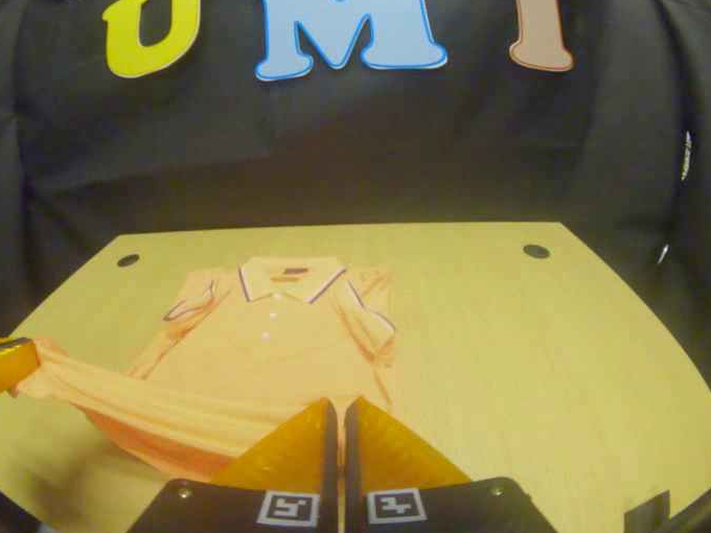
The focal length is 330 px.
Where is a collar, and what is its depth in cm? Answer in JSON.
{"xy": [316, 272], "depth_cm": 51.1}
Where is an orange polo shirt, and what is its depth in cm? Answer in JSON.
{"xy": [278, 331], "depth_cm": 40.7}
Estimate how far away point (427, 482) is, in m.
0.076
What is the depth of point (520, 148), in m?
0.547
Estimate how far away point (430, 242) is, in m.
0.592
